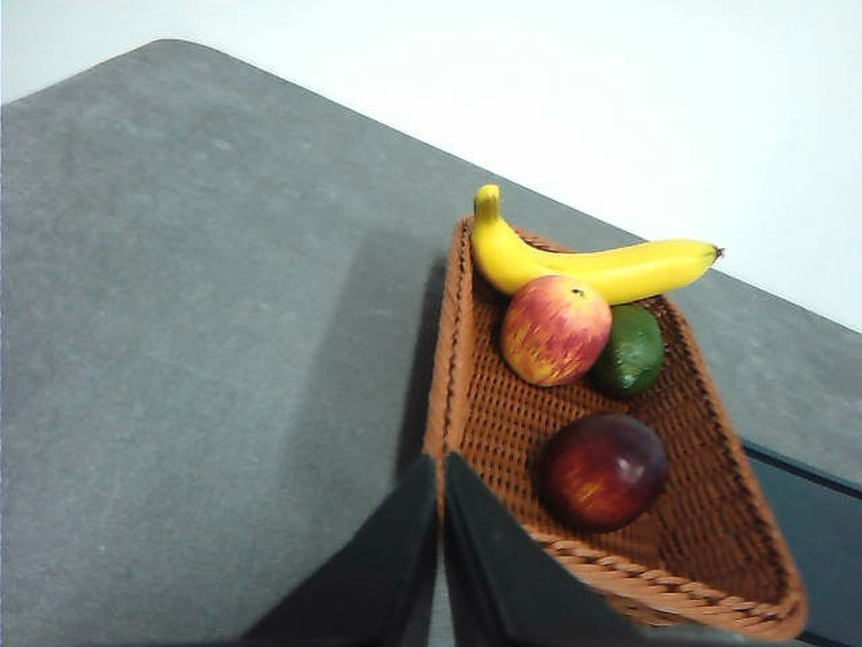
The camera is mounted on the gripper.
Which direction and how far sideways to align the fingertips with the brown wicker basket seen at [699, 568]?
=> Roughly 138 millimeters to the right.
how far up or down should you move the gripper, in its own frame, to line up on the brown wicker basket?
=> Jog 168 millimeters down.
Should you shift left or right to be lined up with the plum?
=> Right.
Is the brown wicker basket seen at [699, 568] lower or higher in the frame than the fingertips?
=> The brown wicker basket seen at [699, 568] is lower in the frame.
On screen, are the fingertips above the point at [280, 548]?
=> Yes.
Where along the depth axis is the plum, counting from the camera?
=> About 310 millimeters from the camera.
